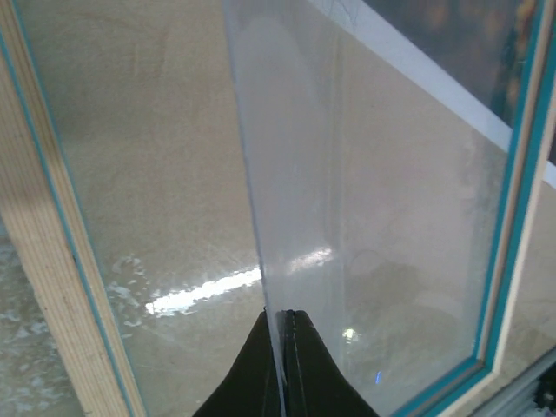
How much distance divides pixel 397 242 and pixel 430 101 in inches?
3.64

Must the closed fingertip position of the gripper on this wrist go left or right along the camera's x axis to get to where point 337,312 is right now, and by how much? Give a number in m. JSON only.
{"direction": "right", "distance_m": 0.036}

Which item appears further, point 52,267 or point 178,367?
point 178,367

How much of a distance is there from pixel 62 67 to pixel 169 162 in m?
0.047

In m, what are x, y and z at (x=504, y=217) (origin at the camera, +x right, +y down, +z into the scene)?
(0.193, 0.007, 0.288)

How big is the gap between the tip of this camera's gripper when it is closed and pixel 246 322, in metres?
0.094

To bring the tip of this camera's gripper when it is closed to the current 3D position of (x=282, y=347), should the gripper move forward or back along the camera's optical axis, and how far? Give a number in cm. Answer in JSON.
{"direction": "back", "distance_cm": 2.0}

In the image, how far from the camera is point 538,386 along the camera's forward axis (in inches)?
19.72

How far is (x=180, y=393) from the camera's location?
174 mm

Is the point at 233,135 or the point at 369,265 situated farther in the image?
the point at 369,265

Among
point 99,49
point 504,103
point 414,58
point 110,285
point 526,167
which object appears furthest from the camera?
point 526,167

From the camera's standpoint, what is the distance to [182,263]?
0.505 feet

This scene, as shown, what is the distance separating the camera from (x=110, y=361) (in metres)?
0.149

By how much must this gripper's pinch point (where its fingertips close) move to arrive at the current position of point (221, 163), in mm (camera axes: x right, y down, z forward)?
(-26, -54, 54)

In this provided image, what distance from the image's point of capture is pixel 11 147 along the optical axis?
10.8 centimetres

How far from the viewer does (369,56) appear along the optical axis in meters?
0.173

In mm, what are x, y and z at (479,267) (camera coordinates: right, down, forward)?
(178, 51, 299)

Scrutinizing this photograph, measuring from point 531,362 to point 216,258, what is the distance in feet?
1.676

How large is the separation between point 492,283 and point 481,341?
0.224 ft

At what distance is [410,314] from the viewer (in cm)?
26.5

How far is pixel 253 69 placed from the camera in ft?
0.466

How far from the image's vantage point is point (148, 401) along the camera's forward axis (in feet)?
0.545

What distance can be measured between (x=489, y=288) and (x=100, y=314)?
1.062 ft

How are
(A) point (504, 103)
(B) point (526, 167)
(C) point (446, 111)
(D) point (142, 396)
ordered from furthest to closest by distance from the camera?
(B) point (526, 167) > (A) point (504, 103) > (C) point (446, 111) > (D) point (142, 396)

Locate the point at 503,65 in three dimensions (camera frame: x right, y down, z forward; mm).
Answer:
(155, -100, 232)

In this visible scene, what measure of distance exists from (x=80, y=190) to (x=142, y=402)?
109 mm

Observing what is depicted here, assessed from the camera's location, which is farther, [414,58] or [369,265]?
[369,265]
